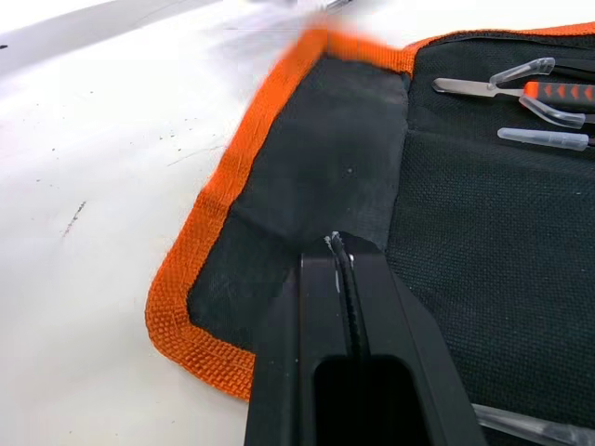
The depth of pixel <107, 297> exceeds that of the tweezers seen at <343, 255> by 26 millimeters.
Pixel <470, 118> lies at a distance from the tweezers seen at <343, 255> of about 98 millimeters.
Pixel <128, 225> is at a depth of 119 millimeters.
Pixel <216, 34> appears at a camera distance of 195 millimeters.
